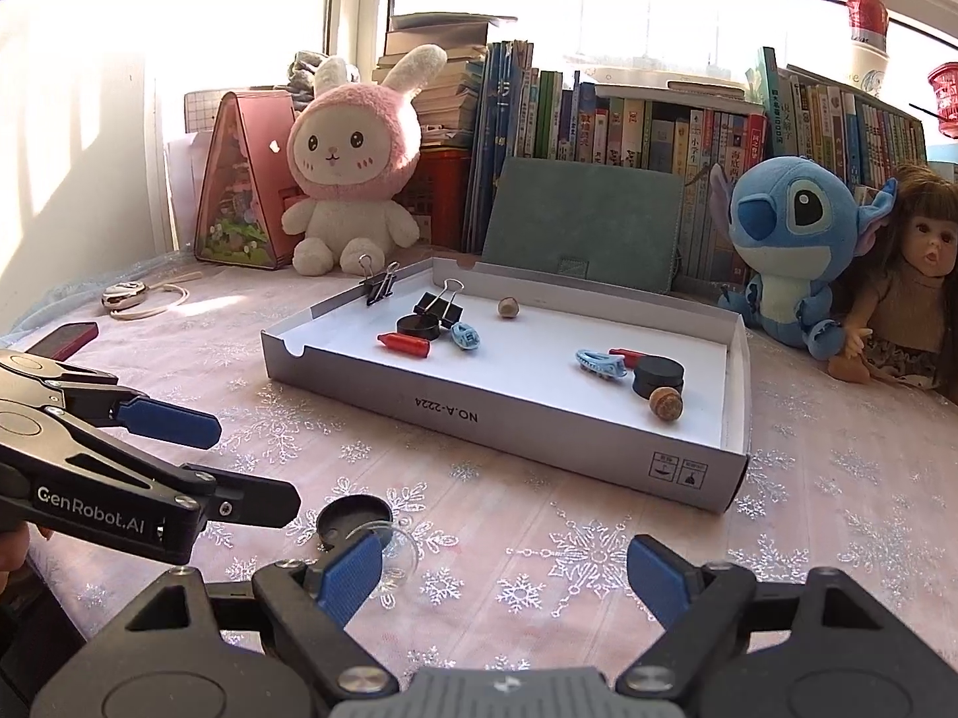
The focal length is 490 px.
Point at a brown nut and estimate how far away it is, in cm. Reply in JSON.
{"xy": [666, 403], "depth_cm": 27.5}
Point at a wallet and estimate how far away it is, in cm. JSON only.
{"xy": [586, 221], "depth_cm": 50.3}
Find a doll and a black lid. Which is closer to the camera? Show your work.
Doll: pixel (912, 316), depth ≈ 35.1 cm
Black lid: pixel (655, 373), depth ≈ 29.7 cm
Depths: 29.7 < 35.1
Answer: black lid
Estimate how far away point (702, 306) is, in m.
0.386
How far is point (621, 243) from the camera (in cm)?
49.3
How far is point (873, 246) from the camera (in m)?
0.357
